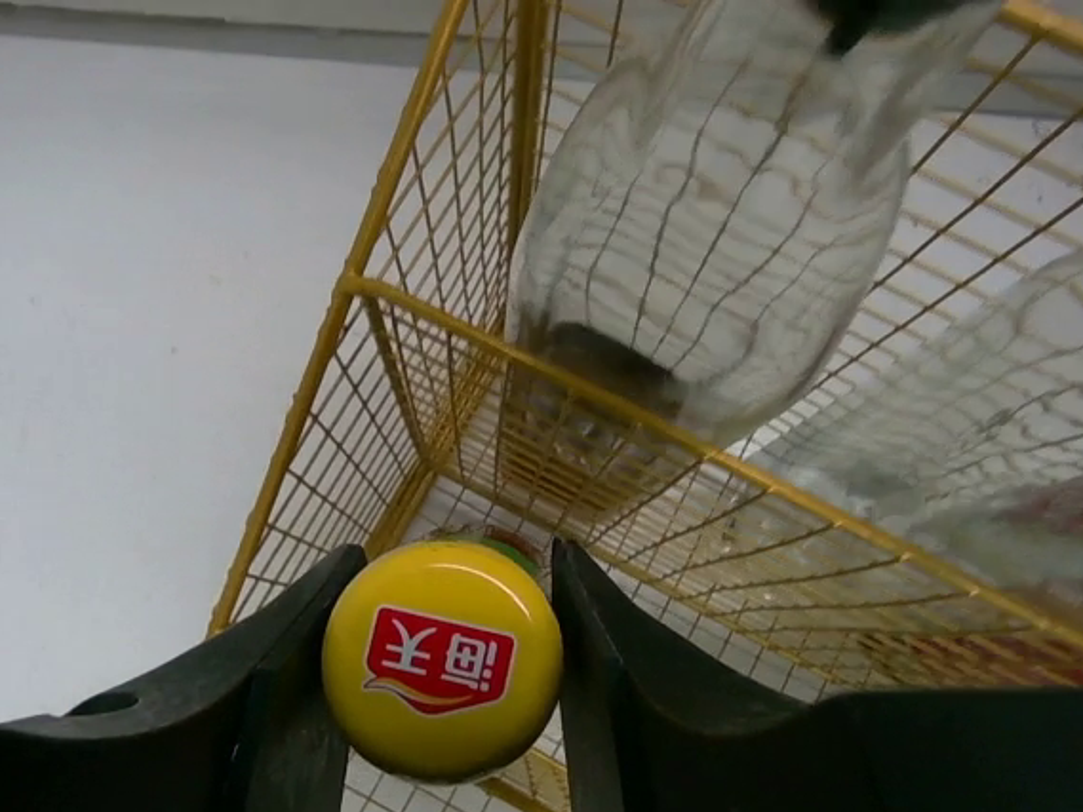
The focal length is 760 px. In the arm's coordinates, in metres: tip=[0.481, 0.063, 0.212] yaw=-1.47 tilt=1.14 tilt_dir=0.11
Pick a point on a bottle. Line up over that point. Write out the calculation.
Bottle: at (714, 210)
Spot straight below the gripper: (460, 558)
Gap right in the image ≈ 0.038 m
Gap up in the image ≈ 0.040 m
Image right, in the arm's axes = (cos(yaw), sin(yaw)) = (cos(-1.47), sin(-1.47)) = (0.101, -0.995)
Image up, in the arm's axes = (-sin(yaw), cos(yaw)) = (0.995, 0.101)
Move = gap right × image right + gap up × image up = 0.038 × (0.101, -0.995) + 0.040 × (0.995, 0.101) = (0.044, -0.034) m
Goal = tip + move = (0.481, 0.063) + (0.044, -0.034) = (0.525, 0.029) m
Distance to move = √(0.044² + (-0.034)²) = 0.056 m
Lined up before the move (within 0.02 m)? 0.056 ≥ 0.02, so no
